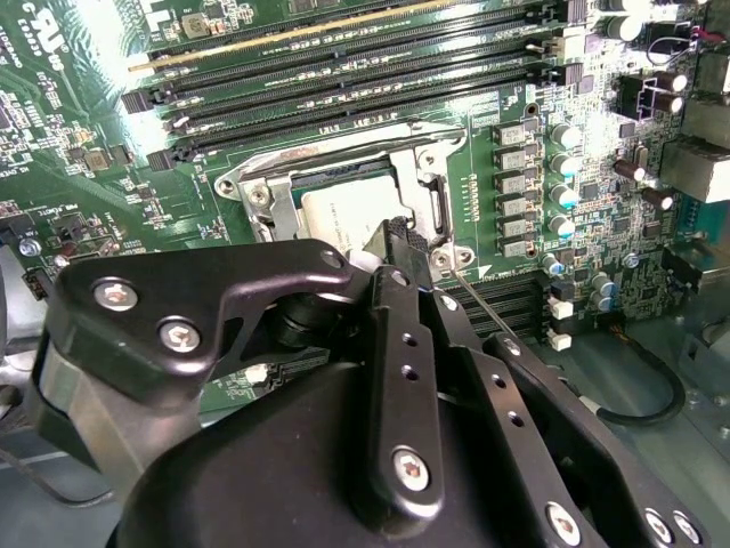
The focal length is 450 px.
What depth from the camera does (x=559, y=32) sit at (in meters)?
0.157

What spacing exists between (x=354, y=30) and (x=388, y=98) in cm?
2.7

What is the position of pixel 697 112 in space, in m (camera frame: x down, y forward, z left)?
(-0.063, 0.178, -0.133)

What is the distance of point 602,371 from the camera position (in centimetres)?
22.0

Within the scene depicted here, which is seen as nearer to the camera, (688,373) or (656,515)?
(656,515)

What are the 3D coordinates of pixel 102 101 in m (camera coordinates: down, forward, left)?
(-0.062, 0.162, 0.095)

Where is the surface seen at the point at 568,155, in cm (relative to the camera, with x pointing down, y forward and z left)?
(-4.7, 18.5, -8.5)

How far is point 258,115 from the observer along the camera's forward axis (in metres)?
0.168

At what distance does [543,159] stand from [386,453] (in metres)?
0.161

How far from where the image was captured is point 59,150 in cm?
17.0

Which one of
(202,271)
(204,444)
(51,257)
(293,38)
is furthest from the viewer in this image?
(51,257)

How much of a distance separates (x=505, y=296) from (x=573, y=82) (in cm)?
10.2

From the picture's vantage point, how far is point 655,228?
212 millimetres

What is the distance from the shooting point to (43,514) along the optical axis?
0.209m

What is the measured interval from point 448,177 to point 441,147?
0.047ft

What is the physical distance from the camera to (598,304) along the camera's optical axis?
223 mm

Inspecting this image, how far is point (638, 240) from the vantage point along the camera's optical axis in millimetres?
214

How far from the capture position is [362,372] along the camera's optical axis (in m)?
0.092

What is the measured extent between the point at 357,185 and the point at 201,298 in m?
0.108

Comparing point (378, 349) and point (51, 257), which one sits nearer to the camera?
point (378, 349)

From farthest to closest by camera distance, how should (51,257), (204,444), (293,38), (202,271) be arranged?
(51,257)
(293,38)
(202,271)
(204,444)

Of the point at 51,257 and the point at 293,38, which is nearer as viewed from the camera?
the point at 293,38

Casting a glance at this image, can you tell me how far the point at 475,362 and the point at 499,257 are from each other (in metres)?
0.121
